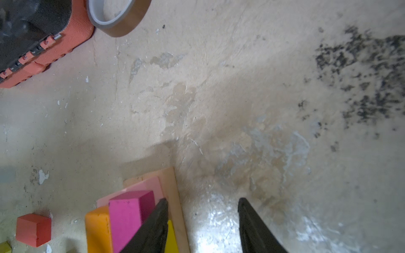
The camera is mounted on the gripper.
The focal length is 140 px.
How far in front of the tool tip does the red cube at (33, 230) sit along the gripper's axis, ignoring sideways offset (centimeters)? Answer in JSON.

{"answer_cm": 5.3}

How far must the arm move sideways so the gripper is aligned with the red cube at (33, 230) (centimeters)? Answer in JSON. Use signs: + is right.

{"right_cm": -22.5}

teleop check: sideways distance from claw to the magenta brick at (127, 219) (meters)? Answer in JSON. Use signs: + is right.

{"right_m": -0.048}

